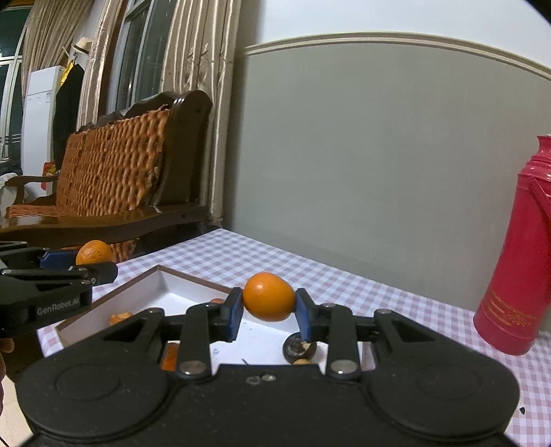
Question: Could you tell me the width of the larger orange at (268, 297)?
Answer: 0.029m

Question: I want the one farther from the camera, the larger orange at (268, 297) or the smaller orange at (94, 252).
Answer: the smaller orange

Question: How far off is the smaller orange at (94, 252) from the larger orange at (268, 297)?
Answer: 0.166m

